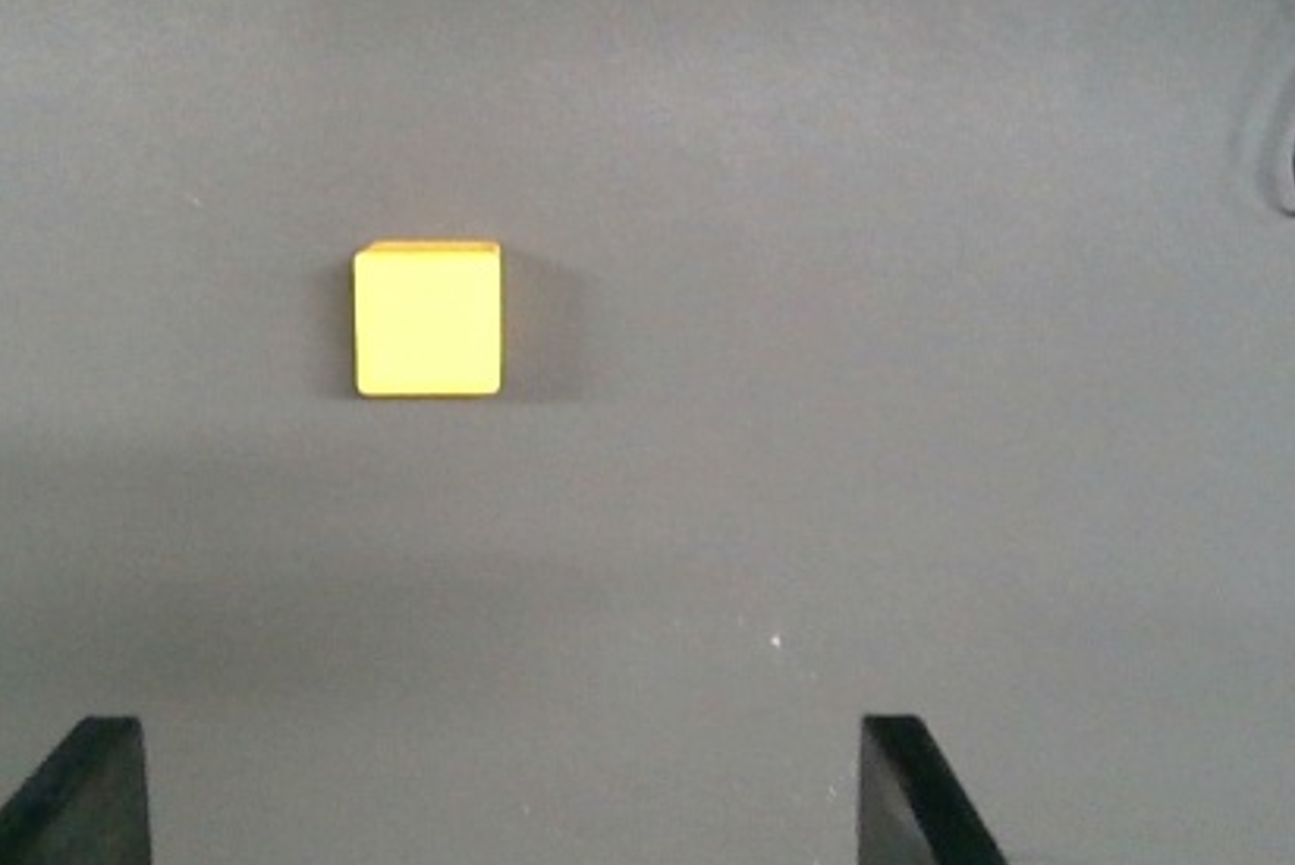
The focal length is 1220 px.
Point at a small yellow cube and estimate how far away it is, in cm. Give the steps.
Position in the image: (429, 294)
Opposite edges: (427, 240), (427, 394)
Size in pixels = 394 - 240 = 154 px
Actual size ≈ 5.4 cm
Depth = focal length × actual size / size in pixels = 1220 × 5.4 / 154 = 42.8 cm
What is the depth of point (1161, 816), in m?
0.516
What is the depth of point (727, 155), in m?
0.468
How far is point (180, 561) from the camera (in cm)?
48.1
